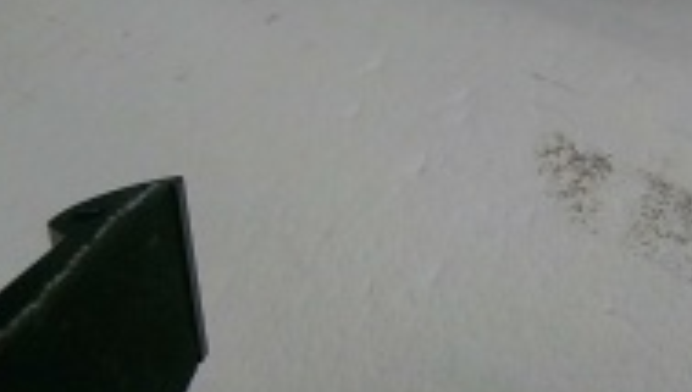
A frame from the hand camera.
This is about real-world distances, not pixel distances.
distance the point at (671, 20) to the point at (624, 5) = 0.015 metres
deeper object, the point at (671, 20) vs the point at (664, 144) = the point at (671, 20)
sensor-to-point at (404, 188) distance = 0.188 metres
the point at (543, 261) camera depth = 0.166 metres
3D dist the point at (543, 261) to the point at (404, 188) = 0.039 metres
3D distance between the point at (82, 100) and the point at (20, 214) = 0.040 metres
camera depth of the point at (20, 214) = 0.204 metres
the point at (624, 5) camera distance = 0.220 metres
